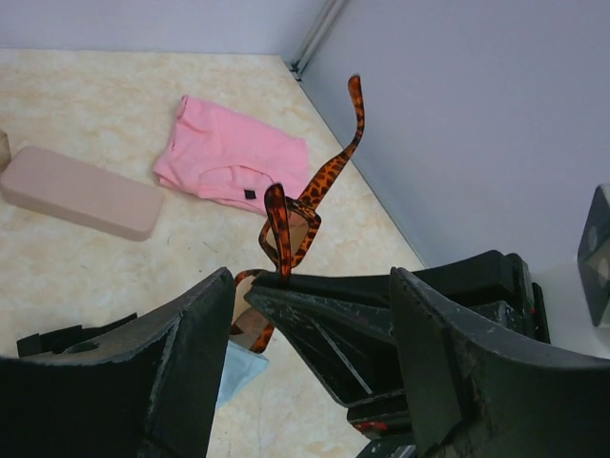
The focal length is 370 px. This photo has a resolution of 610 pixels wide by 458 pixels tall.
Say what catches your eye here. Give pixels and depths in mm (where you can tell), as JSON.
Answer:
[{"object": "small dark tag", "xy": [249, 195], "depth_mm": 568}, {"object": "pink case", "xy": [81, 191], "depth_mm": 431}, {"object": "reddish-brown sunglasses", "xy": [294, 230]}, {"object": "pink cloth", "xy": [233, 158], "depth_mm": 589}]

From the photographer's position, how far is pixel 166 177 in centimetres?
50.7

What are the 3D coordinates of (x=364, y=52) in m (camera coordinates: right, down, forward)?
(0.112, -0.362, 0.759)

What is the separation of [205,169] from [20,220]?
233 mm

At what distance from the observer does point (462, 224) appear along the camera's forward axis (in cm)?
71.4

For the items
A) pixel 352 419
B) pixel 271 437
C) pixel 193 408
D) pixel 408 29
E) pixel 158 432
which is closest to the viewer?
pixel 158 432

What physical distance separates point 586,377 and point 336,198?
0.65 metres

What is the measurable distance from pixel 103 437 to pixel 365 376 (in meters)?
0.14

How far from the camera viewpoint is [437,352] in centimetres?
9.3

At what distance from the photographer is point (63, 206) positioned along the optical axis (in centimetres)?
41.4

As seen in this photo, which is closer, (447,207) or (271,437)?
(271,437)

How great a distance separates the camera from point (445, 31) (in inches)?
25.09

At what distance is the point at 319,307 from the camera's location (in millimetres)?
174

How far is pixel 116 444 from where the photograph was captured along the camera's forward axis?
6.7cm

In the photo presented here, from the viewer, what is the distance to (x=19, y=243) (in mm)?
399

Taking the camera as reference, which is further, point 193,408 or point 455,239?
point 455,239

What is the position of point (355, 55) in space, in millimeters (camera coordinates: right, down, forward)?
(96, -363, 775)

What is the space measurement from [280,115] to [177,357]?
2.255 ft
